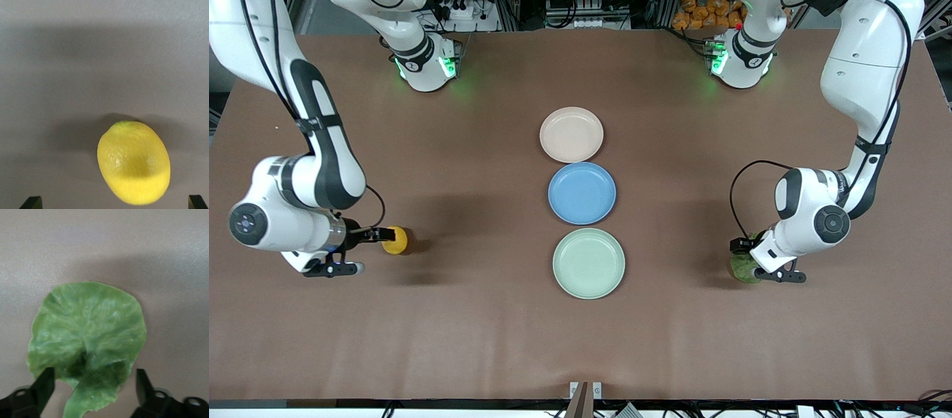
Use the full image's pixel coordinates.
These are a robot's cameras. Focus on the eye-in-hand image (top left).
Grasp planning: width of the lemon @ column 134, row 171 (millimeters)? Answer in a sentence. Measured across, the lemon @ column 134, row 171 comes to 66mm.
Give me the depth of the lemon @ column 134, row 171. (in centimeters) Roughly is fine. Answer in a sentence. Measured from the camera, the lemon @ column 134, row 171 is 22cm away.
